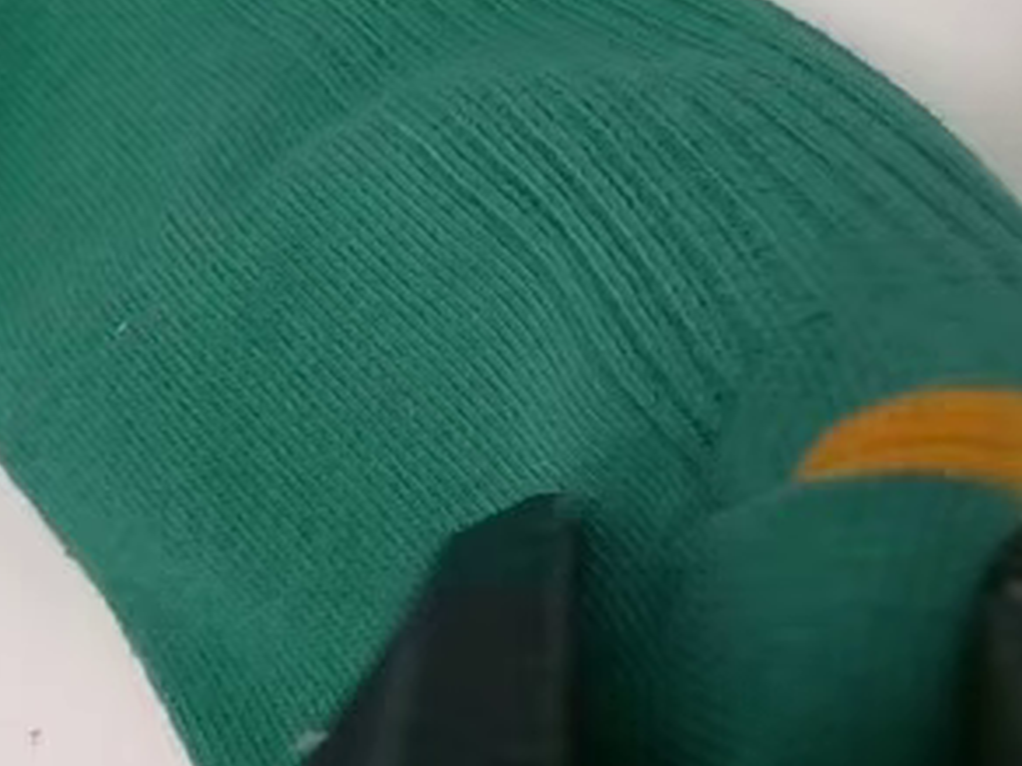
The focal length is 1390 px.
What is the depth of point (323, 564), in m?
0.105
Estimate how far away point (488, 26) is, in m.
0.120
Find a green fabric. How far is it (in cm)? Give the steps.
Position in the image: (316, 187)
Opposite edges: (117, 614), (815, 31)
Span in the image = √((815 − 117)² + (614 − 31)²) = 909 px
Real span ≈ 7.5 cm
Distance from the camera = focal length × real span / span in the image = 1390 × 7.5 / 909 = 11.5 cm
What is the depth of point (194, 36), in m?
0.136
